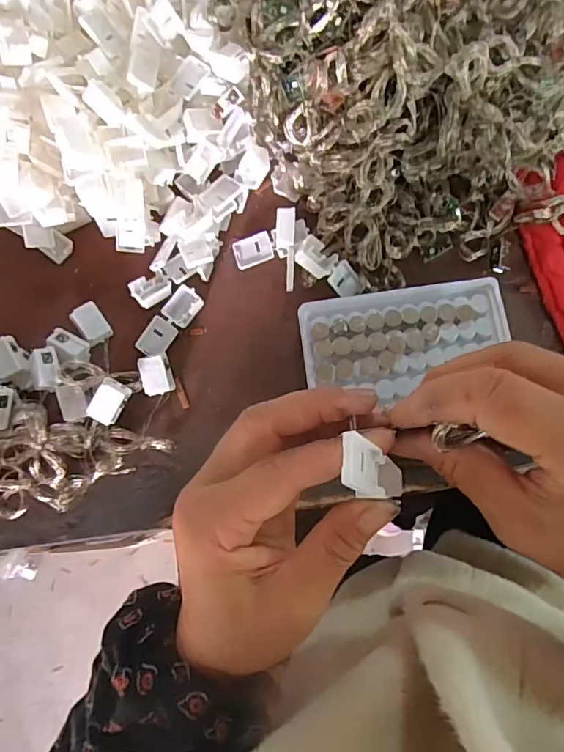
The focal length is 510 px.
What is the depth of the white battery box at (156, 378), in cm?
34.8
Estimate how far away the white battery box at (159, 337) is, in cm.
35.8
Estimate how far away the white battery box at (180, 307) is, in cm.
35.9
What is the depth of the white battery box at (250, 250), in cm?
36.4
